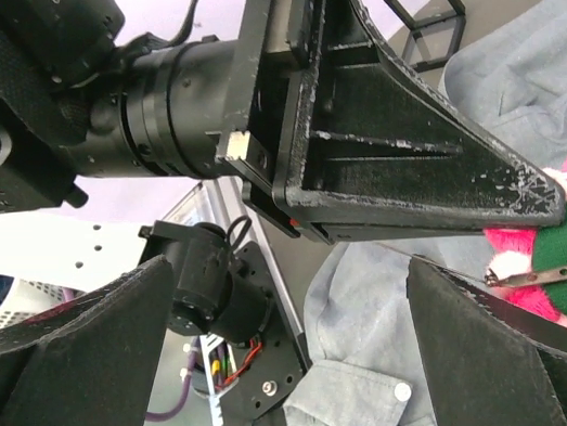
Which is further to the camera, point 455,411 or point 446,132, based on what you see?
point 446,132

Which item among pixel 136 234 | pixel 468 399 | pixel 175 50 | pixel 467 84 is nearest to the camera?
pixel 468 399

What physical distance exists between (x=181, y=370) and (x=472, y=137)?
435 mm

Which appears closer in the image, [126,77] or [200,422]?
[126,77]

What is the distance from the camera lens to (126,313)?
108 millimetres

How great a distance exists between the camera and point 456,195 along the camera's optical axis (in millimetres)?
130

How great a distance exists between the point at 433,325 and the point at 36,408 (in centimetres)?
9.8

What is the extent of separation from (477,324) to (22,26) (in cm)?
16.5

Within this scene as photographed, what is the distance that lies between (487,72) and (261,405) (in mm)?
379

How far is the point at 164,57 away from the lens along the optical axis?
0.569 ft

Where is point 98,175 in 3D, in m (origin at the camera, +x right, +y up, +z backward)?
(-0.089, 0.018, -0.208)

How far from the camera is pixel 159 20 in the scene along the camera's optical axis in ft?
1.758

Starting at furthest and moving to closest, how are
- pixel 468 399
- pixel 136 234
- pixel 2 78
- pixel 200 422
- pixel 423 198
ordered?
pixel 200 422, pixel 136 234, pixel 2 78, pixel 423 198, pixel 468 399

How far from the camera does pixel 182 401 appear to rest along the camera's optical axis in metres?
0.422

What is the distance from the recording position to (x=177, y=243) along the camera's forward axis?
1.207ft

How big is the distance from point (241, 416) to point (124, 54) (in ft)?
1.128

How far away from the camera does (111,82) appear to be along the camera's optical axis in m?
0.179

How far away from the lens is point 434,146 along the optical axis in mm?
136

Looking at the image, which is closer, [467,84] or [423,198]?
[423,198]

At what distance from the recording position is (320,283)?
40.8 centimetres

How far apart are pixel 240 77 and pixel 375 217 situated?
0.064m

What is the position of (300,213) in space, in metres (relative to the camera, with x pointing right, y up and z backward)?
(0.006, 0.000, -0.140)

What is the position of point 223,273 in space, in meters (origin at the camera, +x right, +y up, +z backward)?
(-0.053, -0.054, -0.381)
